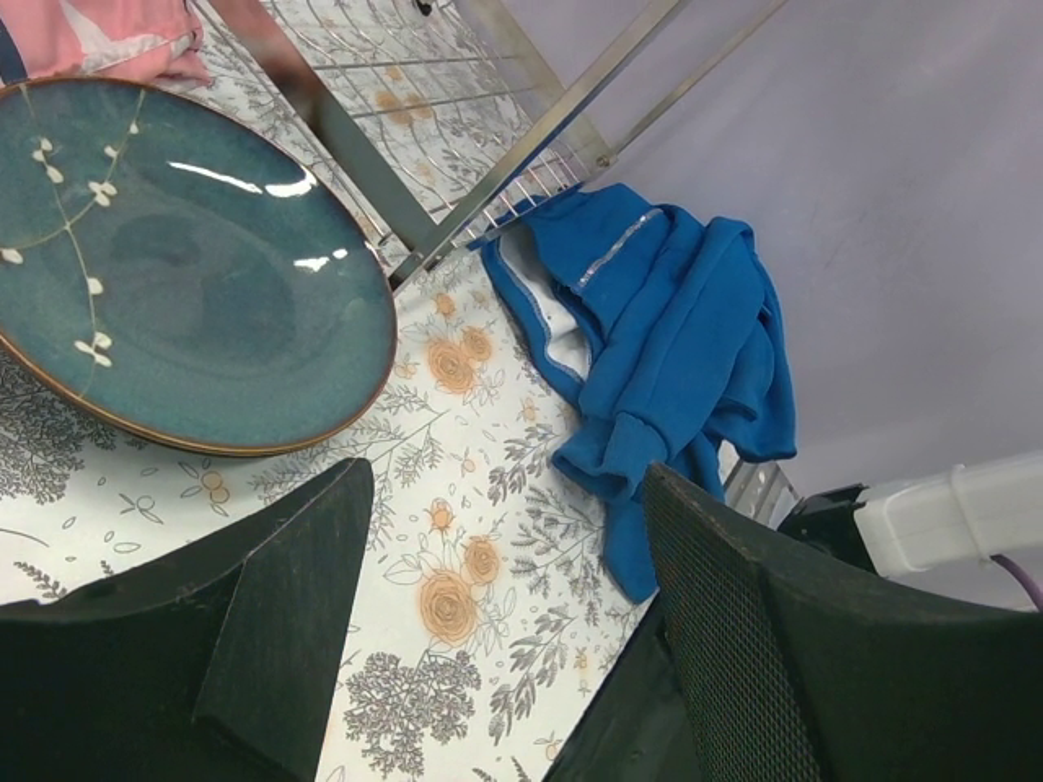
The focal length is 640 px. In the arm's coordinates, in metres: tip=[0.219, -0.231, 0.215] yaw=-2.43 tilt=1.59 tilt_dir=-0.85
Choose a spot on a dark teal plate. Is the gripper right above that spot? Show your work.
Dark teal plate: pixel (193, 292)
Going straight down, the gripper lands at: (184, 671)
Offset right in the image ≈ -0.061 m
Offset up in the image ≈ 0.166 m
Image right, in the arm's axes = (cos(yaw), sin(yaw)) = (cos(-2.43), sin(-2.43)) = (-0.757, -0.653)
Image up, in the arm's axes = (-sin(yaw), cos(yaw)) = (0.653, -0.757)
Move = offset right × image right + offset up × image up = -0.061 × (-0.757, -0.653) + 0.166 × (0.653, -0.757) = (0.155, -0.086) m
Goal = tip + move = (0.219, -0.231) + (0.155, -0.086) = (0.374, -0.317) m
Distance to move = √(0.155² + (-0.086)²) = 0.177 m
Lined up (within 0.02 m)? 0.177 ≥ 0.02, so no
